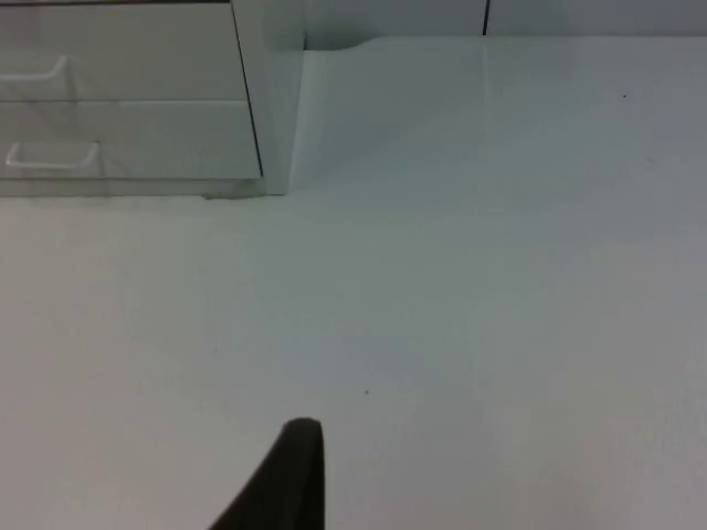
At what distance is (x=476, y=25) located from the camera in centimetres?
70.0

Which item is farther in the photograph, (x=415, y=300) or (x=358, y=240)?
(x=358, y=240)

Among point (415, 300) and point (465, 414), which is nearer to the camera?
point (465, 414)

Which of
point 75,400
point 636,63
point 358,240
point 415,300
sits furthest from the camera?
point 636,63

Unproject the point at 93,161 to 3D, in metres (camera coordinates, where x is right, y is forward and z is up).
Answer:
(-0.204, 0.535, 0.097)

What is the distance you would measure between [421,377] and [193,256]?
20.6 centimetres

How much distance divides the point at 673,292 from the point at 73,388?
0.43 m

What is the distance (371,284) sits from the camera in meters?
0.51

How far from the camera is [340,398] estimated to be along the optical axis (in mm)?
448

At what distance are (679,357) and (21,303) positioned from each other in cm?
47.2

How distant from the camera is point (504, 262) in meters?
0.52

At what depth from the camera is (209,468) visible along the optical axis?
42.1 centimetres

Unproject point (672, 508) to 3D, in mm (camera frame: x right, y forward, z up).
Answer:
(186, 395, -131)

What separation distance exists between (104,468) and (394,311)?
0.22 metres

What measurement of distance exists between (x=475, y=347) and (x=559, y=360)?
2.22 inches

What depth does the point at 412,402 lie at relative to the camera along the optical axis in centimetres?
44.4

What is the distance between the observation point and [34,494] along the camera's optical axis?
0.41 m

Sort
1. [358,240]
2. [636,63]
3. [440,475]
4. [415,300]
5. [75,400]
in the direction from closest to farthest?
[440,475] → [75,400] → [415,300] → [358,240] → [636,63]

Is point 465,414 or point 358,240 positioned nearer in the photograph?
point 465,414

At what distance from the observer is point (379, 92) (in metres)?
0.66

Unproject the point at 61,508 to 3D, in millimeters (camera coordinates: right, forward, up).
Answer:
(-175, 409, -135)

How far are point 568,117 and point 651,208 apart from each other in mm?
126

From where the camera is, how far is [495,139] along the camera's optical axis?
0.61 metres
